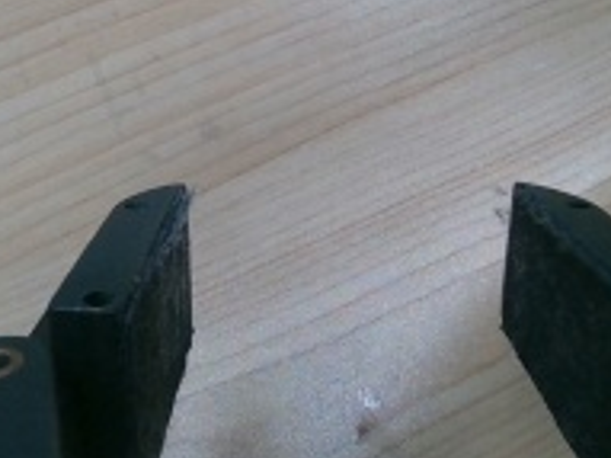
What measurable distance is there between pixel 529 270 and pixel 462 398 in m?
0.05

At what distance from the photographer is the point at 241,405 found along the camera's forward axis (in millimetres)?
140

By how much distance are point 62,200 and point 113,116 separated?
2.7 cm

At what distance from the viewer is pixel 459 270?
0.15m

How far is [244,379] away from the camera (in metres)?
0.14

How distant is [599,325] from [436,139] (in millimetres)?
96

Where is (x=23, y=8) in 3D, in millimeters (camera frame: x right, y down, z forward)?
(-83, -65, 199)

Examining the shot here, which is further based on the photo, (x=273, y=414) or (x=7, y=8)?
(x=7, y=8)

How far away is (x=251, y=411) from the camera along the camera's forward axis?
0.458 feet

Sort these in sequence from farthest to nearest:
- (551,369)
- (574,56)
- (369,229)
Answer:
(574,56), (369,229), (551,369)

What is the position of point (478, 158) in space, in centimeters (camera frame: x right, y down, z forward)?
(4.1, -1.7, 16.7)

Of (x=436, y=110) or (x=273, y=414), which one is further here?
(x=436, y=110)

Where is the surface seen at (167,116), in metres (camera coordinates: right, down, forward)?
(-0.036, -0.029, 0.177)

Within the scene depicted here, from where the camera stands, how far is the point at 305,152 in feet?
0.56

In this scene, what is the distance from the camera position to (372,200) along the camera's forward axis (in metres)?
0.16

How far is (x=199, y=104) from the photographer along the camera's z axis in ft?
0.59

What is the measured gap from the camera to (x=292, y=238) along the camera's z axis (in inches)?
6.24

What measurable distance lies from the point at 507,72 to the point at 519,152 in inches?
1.00

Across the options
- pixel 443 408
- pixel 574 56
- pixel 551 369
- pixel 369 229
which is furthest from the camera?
pixel 574 56

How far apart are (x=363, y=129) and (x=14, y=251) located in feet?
0.29

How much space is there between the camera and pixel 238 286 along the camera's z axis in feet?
0.50

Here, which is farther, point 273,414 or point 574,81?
point 574,81
